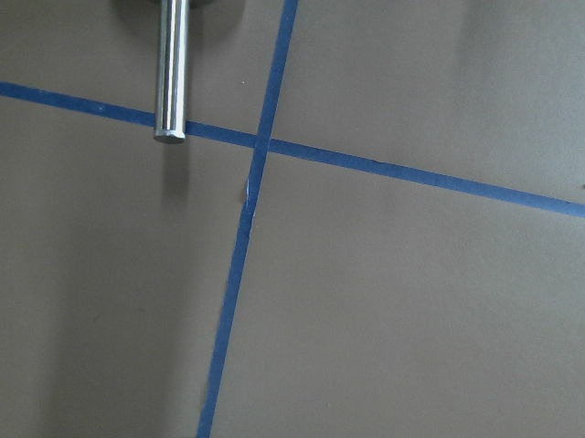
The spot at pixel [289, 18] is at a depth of 0.313 meters.
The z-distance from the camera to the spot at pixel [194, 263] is 0.311 meters.
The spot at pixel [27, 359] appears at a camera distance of 0.302 meters.
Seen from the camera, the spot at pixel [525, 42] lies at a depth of 0.329 meters.
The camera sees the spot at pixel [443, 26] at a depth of 0.323 meters.
